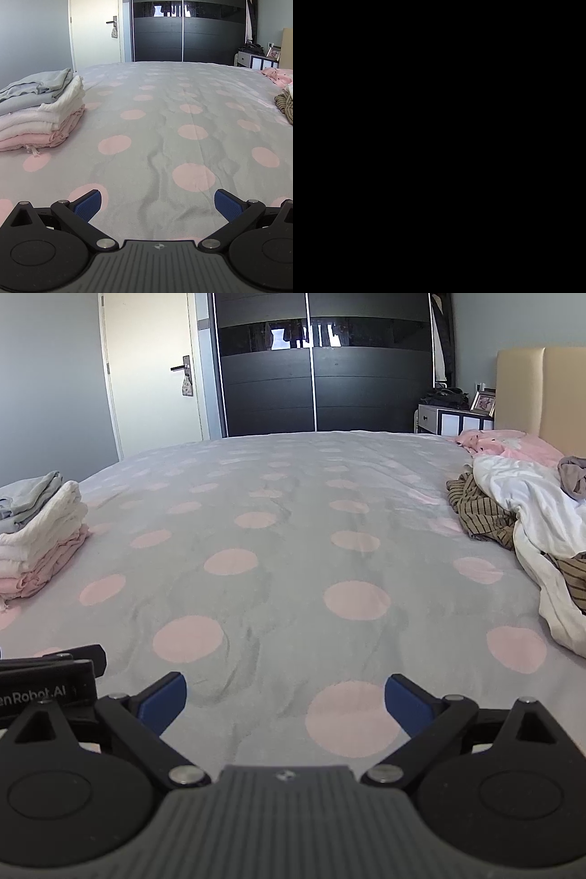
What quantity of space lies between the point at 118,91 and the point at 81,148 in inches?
16.48

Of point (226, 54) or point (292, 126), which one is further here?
point (226, 54)

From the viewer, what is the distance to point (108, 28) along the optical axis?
2140mm

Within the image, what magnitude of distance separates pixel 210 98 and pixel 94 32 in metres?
2.393

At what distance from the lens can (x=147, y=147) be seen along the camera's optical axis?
372mm

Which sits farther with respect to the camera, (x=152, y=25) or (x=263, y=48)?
(x=152, y=25)

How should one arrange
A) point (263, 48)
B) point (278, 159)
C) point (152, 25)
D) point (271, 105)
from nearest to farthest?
point (278, 159), point (271, 105), point (263, 48), point (152, 25)

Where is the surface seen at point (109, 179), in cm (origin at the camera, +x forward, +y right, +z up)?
(30.1, -6.3, -5.7)

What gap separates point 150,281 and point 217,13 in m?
2.731

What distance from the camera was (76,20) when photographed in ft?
6.876

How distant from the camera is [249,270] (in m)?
0.040

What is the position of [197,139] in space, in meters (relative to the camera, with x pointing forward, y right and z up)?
(0.392, 0.113, 0.015)

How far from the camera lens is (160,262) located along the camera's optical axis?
5.1cm

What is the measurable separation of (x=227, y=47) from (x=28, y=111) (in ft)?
8.383

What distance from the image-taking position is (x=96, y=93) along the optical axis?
717 mm

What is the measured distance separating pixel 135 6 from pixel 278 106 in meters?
2.395

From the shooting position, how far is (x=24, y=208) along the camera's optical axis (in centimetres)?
7.9

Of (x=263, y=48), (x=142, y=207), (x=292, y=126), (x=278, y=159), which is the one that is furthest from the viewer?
(x=263, y=48)

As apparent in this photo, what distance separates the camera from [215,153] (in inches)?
13.62

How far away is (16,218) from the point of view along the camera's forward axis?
71 millimetres

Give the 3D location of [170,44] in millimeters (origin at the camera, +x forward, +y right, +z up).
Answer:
(2198, 305, 1429)

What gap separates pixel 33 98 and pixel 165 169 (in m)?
0.321

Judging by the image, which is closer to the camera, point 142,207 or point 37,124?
point 142,207
